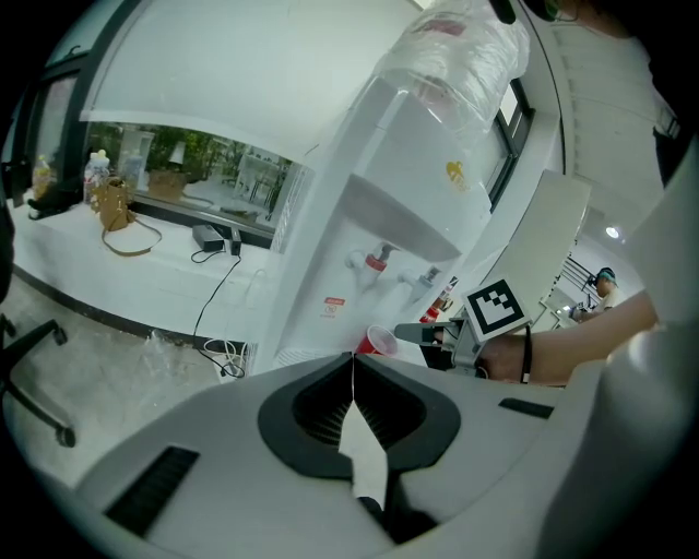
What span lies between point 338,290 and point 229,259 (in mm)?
467

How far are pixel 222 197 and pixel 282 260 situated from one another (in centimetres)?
85.4

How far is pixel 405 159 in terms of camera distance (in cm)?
13.9

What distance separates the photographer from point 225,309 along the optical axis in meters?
0.466

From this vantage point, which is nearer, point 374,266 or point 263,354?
point 374,266

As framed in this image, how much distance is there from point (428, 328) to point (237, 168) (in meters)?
0.961

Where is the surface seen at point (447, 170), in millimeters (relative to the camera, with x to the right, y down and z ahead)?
(113, -126, 158)

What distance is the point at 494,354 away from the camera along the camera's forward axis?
0.149 meters

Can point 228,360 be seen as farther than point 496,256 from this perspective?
No

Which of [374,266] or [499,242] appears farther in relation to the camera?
[499,242]

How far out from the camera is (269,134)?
505 millimetres

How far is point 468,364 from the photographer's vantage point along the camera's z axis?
162 millimetres

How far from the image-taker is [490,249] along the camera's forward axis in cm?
107.7

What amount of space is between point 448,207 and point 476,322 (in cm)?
14.9

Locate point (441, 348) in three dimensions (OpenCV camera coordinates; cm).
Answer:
(13.0, 10.2, 20.7)

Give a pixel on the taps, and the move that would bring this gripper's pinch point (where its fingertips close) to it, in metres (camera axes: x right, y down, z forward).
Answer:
(377, 261), offset (0.022, -0.071, 0.071)

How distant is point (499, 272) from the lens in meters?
0.993

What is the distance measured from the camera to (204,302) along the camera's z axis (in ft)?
1.386
